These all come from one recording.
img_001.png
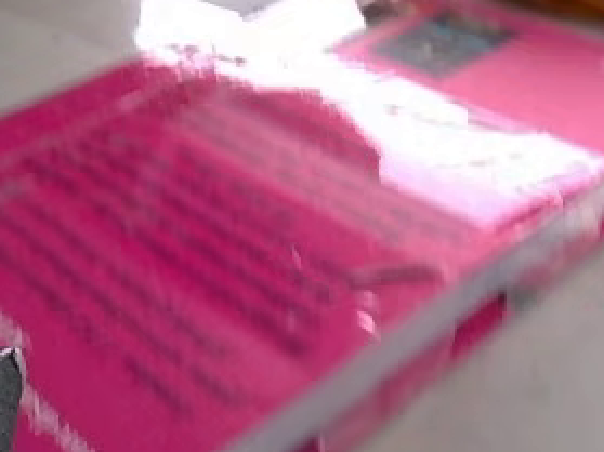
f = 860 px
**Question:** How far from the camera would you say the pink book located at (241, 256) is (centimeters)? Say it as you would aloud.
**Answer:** Seventeen centimetres

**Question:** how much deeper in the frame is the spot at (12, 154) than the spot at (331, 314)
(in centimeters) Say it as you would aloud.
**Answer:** Five centimetres

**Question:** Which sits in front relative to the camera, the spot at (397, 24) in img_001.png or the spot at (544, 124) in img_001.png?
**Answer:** The spot at (544, 124) in img_001.png

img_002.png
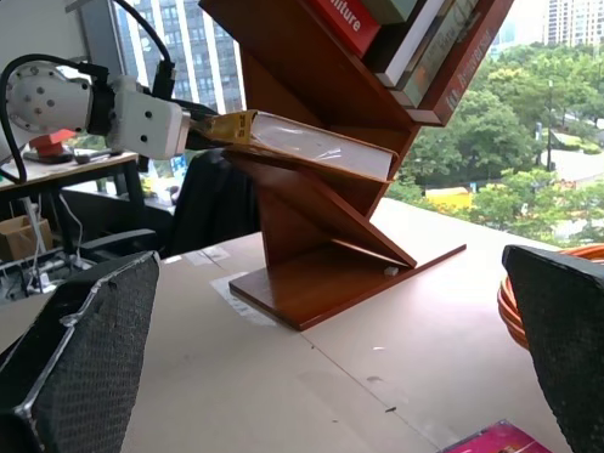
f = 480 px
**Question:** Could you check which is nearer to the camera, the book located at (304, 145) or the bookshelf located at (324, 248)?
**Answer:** The book

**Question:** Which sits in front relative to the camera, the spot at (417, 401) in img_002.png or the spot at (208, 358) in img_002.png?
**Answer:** The spot at (417, 401) in img_002.png

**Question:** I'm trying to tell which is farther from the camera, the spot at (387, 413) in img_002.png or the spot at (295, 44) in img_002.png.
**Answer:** The spot at (295, 44) in img_002.png

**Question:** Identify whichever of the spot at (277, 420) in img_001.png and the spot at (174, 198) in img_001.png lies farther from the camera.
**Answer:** The spot at (174, 198) in img_001.png

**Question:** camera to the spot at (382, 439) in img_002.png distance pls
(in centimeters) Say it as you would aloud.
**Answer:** Thirty-three centimetres

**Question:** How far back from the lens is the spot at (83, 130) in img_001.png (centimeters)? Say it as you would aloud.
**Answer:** Twenty-one centimetres

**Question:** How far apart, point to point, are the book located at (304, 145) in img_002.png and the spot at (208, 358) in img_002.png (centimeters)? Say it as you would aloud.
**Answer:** Twenty-three centimetres

